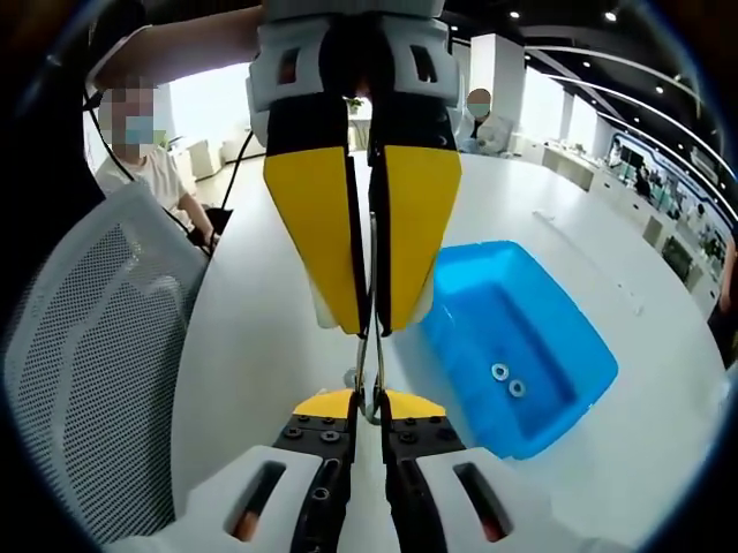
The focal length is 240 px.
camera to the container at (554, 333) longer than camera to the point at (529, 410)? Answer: yep
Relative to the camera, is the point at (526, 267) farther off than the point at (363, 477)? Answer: yep
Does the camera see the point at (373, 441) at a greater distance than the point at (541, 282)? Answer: nope
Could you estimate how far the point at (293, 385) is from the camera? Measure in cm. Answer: 16.2 cm
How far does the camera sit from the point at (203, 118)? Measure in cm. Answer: 262.0 cm
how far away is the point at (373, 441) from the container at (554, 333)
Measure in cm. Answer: 17.5 cm
